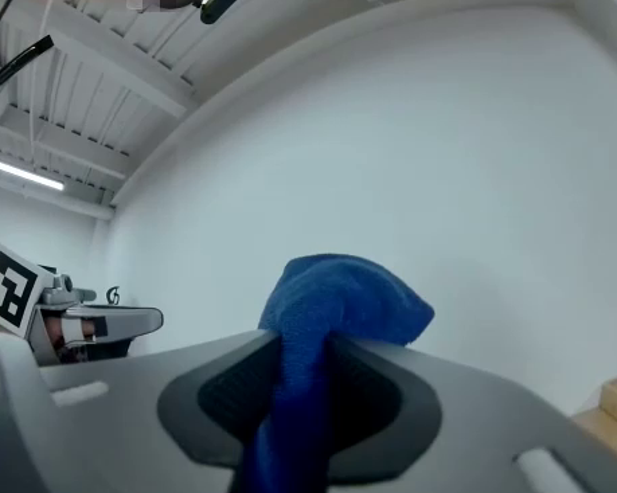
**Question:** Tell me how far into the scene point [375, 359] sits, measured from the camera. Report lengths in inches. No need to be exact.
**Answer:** 3 in

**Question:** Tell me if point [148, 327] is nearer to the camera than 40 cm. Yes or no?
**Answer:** Yes

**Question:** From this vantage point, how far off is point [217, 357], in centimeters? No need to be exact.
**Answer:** 7 cm

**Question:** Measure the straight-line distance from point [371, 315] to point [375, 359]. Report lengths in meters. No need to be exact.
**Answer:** 0.04 m

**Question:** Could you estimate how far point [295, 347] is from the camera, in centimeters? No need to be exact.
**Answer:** 10 cm

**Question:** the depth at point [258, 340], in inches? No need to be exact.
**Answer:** 4 in

